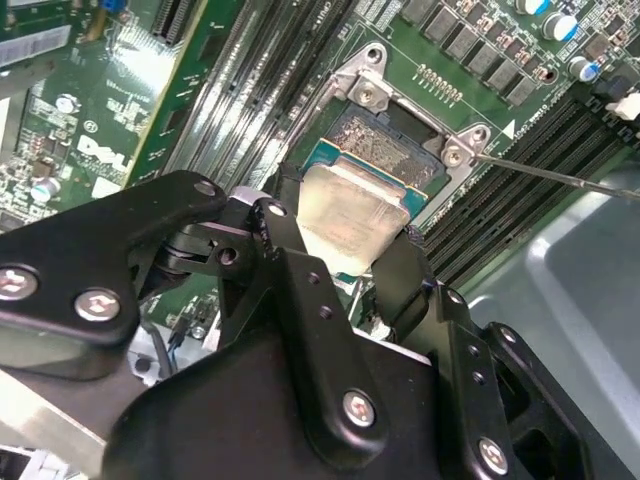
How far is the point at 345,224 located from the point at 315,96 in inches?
2.09

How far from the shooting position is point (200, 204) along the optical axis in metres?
0.097

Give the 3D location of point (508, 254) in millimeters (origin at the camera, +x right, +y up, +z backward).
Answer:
(97, -8, -202)

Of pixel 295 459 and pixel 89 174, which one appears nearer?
pixel 295 459

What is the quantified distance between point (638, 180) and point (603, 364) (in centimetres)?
8.2

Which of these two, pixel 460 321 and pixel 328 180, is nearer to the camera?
pixel 460 321

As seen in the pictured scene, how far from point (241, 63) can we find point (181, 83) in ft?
0.093

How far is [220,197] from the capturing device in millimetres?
104

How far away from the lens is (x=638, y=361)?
0.138 meters

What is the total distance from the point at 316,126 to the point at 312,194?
3.9cm

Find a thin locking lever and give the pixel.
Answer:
(560, 175)

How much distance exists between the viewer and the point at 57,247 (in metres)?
0.065

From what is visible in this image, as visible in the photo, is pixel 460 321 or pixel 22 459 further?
pixel 22 459

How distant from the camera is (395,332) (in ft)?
0.412

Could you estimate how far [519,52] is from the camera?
147mm

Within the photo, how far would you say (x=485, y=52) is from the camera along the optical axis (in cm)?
14.2

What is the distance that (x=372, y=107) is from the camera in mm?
157

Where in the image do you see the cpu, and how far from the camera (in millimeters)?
(345, 215), 145 millimeters

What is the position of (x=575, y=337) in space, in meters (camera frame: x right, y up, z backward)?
(0.105, -0.041, -0.160)
